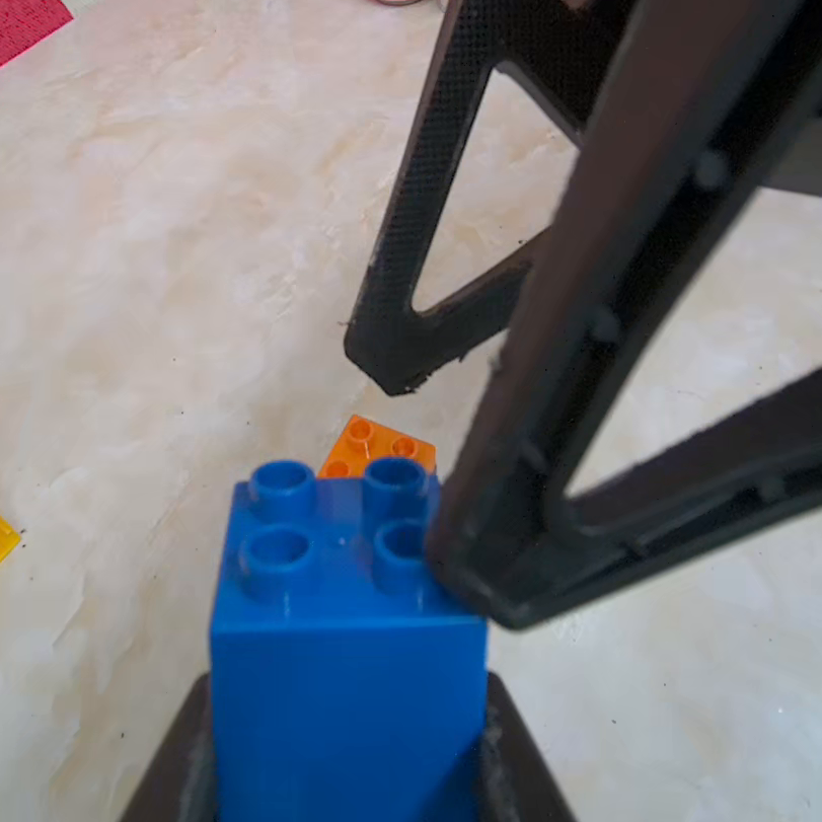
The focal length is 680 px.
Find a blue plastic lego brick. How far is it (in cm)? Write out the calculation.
Location: (347, 652)
Edge pixels: (210, 683), (486, 675)
Apparent size = √((486 − 210)² + (683 − 675)²) = 276 px
Physical size ≈ 3.1 cm
Distance from the camera = focal length × physical size / apparent size = 680 × 3.1 / 276 = 7.6 cm
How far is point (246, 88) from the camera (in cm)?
51.2
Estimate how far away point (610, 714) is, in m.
0.221
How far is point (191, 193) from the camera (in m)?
0.437
